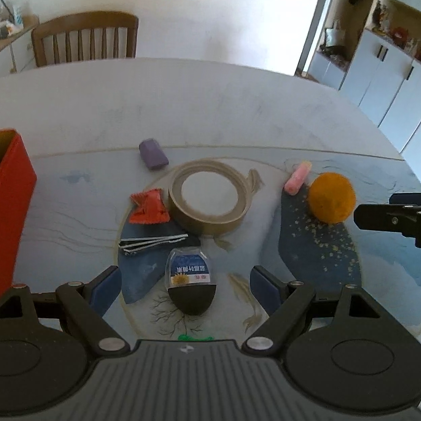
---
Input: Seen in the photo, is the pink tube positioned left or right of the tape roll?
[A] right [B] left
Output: [A] right
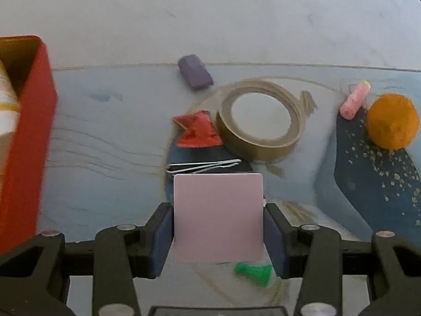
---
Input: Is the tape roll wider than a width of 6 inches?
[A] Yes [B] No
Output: [B] No
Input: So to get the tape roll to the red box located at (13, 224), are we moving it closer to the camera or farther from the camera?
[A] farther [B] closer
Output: [B] closer
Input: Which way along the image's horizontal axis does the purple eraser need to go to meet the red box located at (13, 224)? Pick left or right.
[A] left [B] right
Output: [A] left
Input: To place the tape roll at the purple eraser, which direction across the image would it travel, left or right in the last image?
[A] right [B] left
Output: [B] left
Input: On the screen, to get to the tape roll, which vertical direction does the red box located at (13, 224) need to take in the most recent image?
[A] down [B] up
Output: [B] up
